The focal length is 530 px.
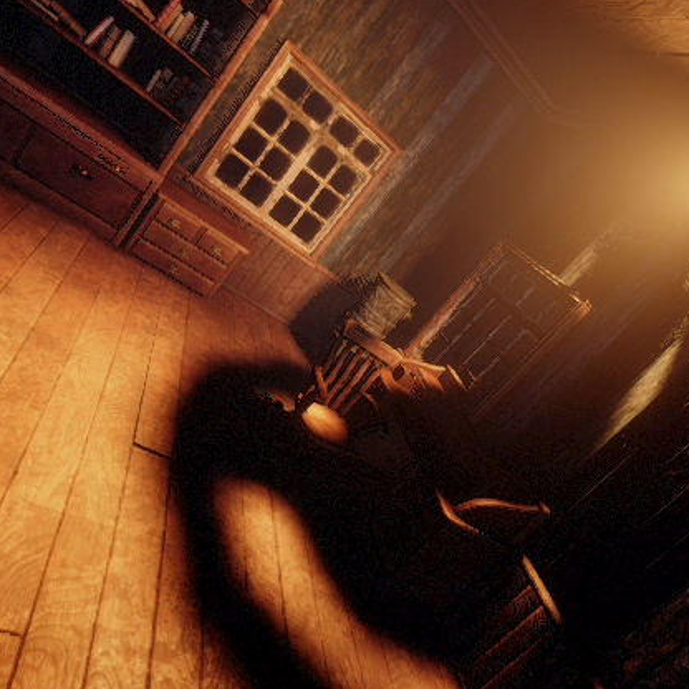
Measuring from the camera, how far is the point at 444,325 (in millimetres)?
5635

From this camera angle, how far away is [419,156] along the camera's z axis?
19.7 feet

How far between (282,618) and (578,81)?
513cm

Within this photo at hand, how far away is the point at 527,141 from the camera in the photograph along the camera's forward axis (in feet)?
20.2

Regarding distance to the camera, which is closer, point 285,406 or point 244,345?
point 285,406

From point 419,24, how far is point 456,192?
1.77 metres

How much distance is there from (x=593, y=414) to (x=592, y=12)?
2.91 m

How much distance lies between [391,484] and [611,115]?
409 centimetres

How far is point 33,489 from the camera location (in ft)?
8.54

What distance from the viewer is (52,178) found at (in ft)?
16.2

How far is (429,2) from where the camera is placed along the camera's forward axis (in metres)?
5.30

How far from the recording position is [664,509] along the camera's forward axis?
2.94 meters

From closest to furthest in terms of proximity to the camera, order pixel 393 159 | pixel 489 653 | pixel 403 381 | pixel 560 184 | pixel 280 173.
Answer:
pixel 489 653
pixel 403 381
pixel 560 184
pixel 393 159
pixel 280 173

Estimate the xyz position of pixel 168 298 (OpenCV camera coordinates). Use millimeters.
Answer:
(-1602, -411, 5107)

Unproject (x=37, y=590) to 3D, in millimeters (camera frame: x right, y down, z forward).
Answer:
(-1227, 998, 2234)

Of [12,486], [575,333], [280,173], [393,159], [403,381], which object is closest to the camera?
[12,486]

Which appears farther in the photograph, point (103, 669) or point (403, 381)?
point (403, 381)

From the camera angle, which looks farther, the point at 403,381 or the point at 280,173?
the point at 280,173

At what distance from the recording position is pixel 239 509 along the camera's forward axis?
11.2 feet

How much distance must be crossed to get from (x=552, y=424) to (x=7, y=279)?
3.94 meters

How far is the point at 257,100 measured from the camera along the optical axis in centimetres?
542

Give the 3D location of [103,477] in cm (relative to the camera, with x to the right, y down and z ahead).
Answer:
(-126, 71, 292)

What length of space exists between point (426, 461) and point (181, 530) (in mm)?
1654
